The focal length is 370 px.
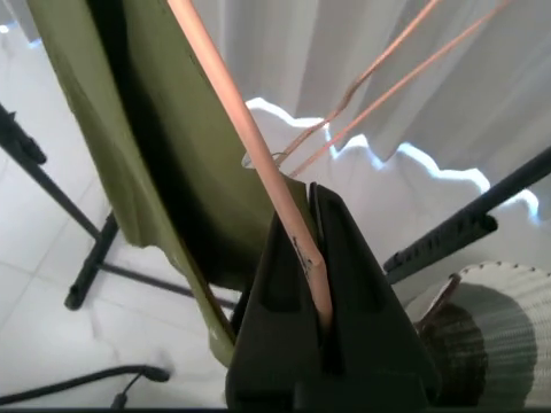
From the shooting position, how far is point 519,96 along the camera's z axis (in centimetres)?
97.9

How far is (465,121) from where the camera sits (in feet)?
3.67

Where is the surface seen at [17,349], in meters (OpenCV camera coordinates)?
(-0.686, 0.381, 0.981)

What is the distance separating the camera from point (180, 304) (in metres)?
1.08

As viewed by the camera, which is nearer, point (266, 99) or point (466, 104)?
point (466, 104)

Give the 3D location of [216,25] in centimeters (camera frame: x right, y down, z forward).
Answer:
(-17.9, -54.7, 112.0)

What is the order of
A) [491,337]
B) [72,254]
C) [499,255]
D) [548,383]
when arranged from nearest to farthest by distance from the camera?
[548,383] → [491,337] → [72,254] → [499,255]

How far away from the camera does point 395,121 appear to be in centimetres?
116.9

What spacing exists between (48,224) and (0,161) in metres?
0.29

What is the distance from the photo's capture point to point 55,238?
1112mm

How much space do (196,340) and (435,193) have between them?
0.94 metres

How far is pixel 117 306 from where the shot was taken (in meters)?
1.05

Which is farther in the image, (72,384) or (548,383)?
(72,384)

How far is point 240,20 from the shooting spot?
1059 millimetres

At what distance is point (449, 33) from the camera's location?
0.89m

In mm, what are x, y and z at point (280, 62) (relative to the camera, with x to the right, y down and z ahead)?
(16, -457, 1177)

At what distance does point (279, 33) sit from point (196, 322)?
870 mm

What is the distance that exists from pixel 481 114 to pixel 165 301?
106.6 centimetres

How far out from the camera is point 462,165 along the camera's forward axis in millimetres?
1309

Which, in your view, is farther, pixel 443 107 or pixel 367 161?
pixel 367 161

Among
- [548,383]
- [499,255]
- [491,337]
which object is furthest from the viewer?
[499,255]

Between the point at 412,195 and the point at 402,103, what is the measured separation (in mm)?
353

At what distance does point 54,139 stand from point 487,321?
4.674 ft
